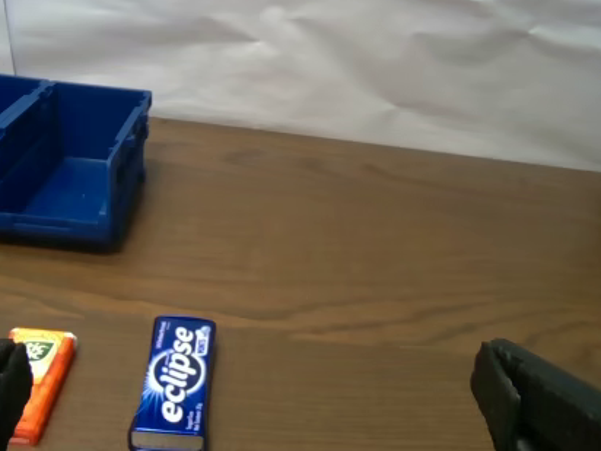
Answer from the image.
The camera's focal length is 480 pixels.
**Sideways and up-down adjustment to point the claw at the blue candy pack located at column 169, row 421?
a) 45 mm right, then 135 mm up
b) 45 mm right, then 135 mm down
c) 45 mm left, then 135 mm up
d) 45 mm left, then 135 mm down**
d) 45 mm left, then 135 mm down

**how far forward along the approach axis is the blue candy pack located at column 169, row 421 relative to the finger tips
a) 79 mm
b) 168 mm**
a) 79 mm

